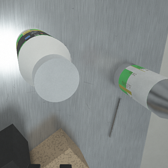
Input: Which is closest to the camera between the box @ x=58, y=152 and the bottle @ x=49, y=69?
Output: The bottle.
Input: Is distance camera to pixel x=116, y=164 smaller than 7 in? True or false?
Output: False.
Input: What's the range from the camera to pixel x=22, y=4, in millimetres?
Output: 227 mm.
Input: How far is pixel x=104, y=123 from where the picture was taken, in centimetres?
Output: 33.7 cm.
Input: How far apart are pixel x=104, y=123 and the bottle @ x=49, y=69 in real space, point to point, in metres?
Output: 0.242 m.
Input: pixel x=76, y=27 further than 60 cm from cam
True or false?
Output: False.
